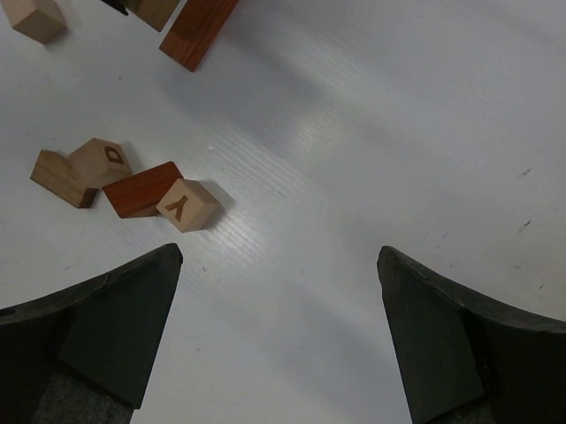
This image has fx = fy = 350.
Based on this photo, what's the distance between point (206, 220) and point (410, 311), in mm?
About 204 millimeters
Let me know the depth of point (284, 210). Use mm.
About 273 millimeters
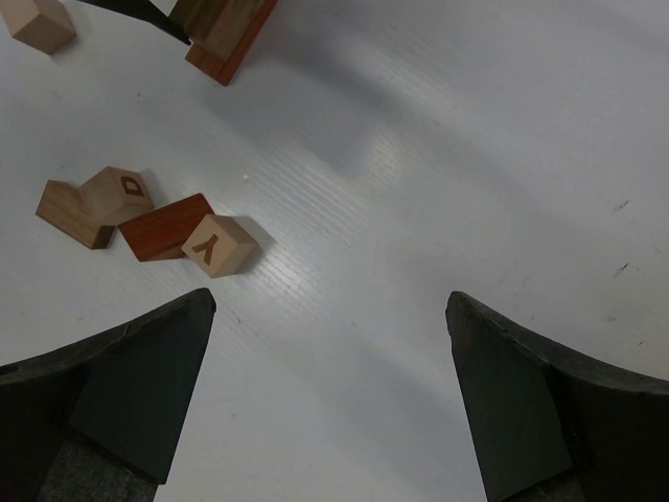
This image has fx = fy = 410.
Based on this photo, what's the distance between point (428, 145) and point (342, 203), in mm?
About 65 millimeters
Let me know the depth of point (428, 145). Use mm.
About 256 millimeters
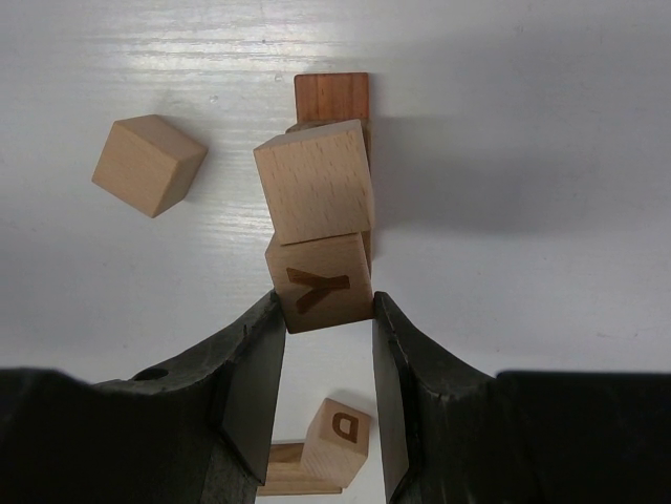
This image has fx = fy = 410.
Based on this photo, what's the distance between point (37, 261) and point (388, 347), in mm?
About 223 millimeters
Let me know the depth of point (234, 399). Use mm.
About 80 millimeters
